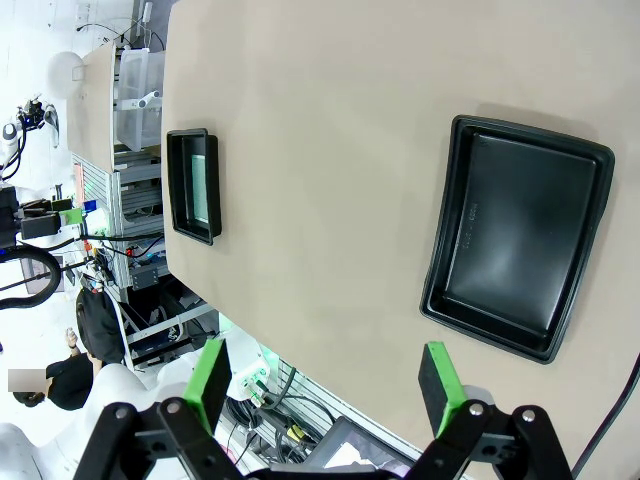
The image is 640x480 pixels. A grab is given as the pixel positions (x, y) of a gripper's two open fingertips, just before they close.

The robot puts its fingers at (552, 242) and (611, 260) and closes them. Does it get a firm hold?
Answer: Yes

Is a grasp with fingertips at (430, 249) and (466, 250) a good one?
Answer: Yes

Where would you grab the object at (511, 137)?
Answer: [[562, 253], [596, 265]]

